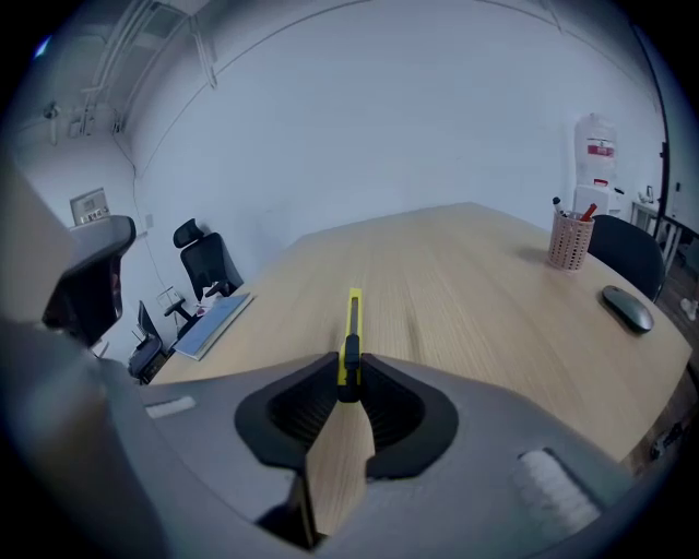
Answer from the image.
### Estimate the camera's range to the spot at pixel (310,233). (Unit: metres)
0.955 m

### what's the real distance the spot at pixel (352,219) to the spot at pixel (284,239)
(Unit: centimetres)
46.6 cm

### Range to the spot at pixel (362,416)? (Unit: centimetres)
12.8 cm

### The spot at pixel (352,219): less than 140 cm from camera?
yep

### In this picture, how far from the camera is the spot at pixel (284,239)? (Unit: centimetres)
102.0 cm

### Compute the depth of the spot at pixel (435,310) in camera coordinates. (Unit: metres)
0.214 m

